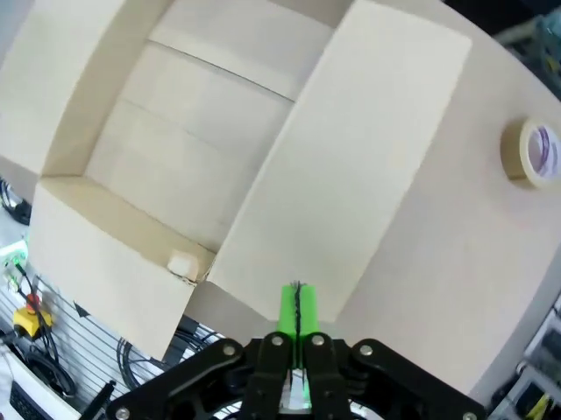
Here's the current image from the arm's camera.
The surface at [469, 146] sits 376mm from the camera.
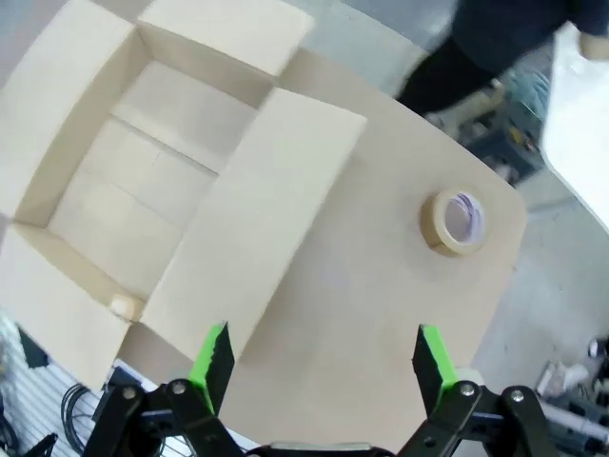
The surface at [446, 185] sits 538mm from the camera.
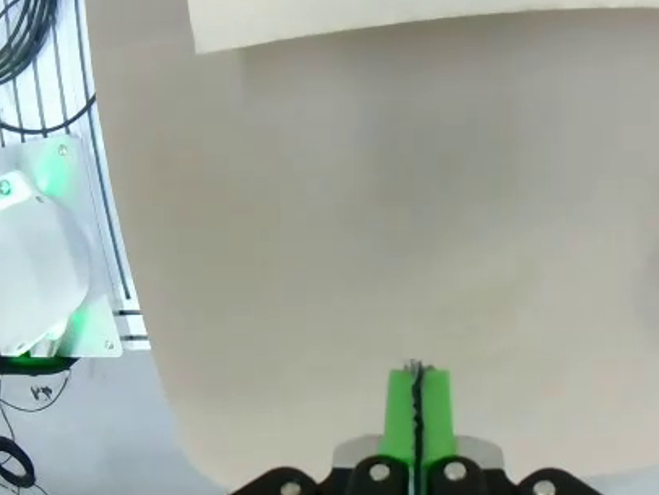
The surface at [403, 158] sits 353mm from the camera.
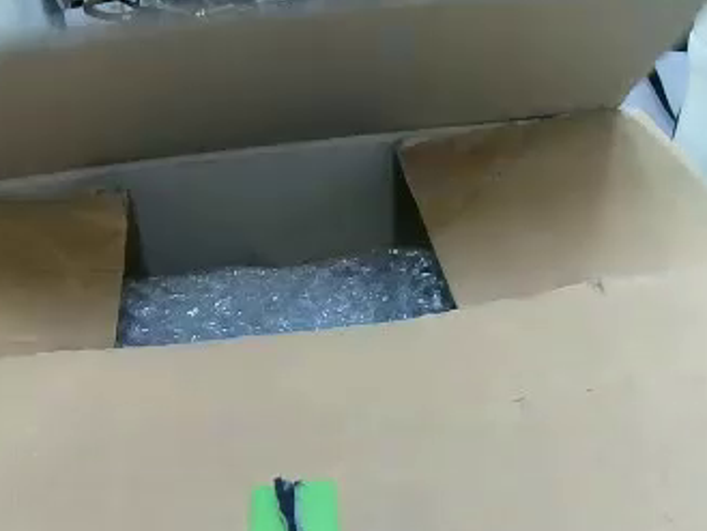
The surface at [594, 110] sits 334mm from the camera.
